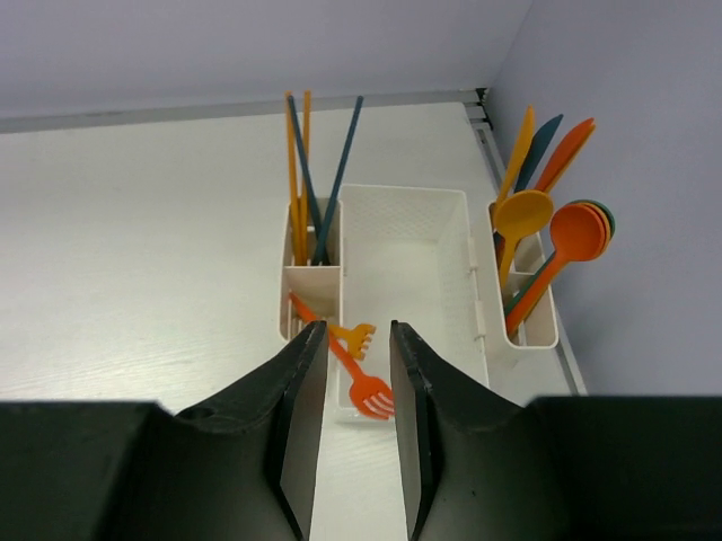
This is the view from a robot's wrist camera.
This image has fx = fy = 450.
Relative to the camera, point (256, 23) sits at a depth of 0.480 metres.
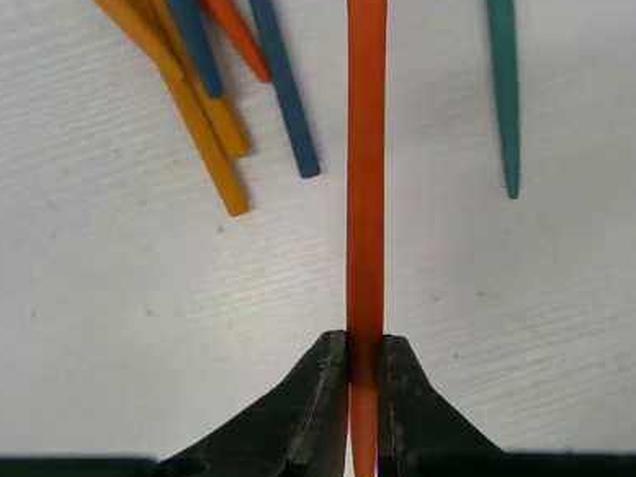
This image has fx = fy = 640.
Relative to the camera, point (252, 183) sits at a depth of 0.206 metres.
